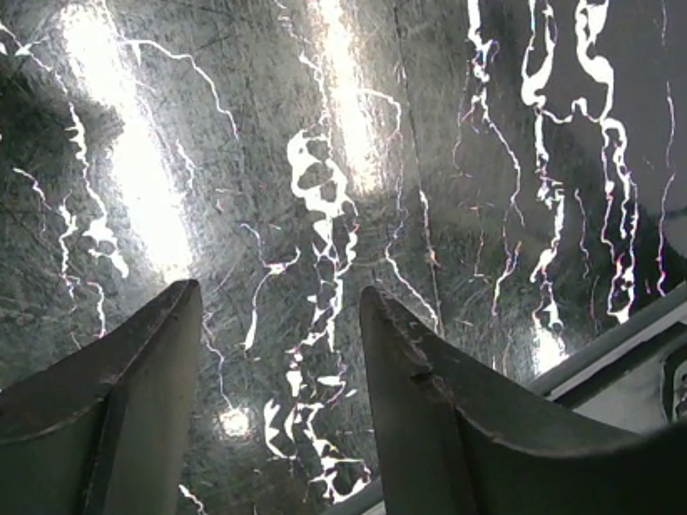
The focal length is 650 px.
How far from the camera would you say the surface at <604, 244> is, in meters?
About 0.401 meters
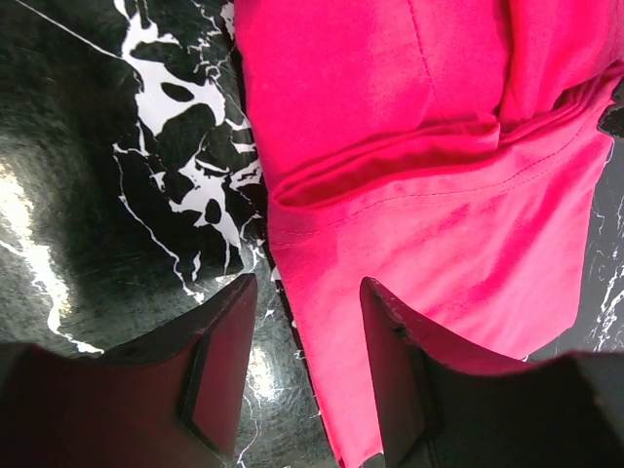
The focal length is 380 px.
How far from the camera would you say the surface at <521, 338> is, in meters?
About 0.262 meters
